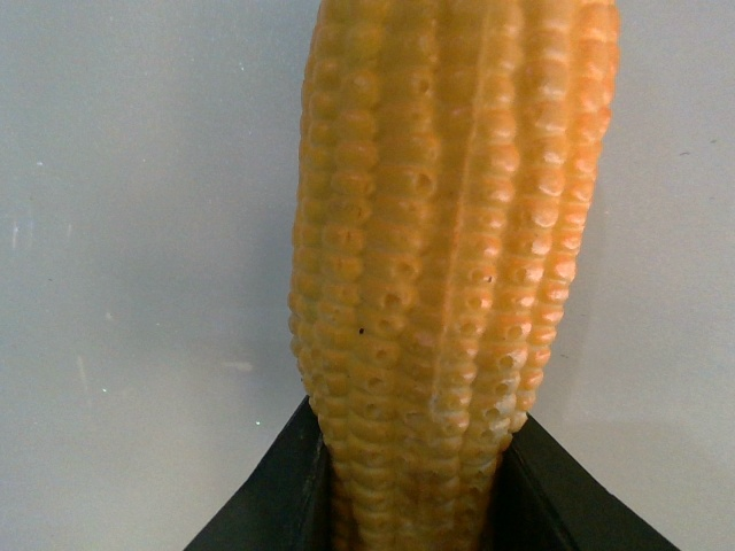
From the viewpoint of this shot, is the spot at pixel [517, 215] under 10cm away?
yes

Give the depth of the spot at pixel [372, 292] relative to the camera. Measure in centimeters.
6.3cm

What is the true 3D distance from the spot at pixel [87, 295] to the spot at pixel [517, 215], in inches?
4.4in

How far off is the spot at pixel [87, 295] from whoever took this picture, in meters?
0.121m

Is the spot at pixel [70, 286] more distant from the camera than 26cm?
no

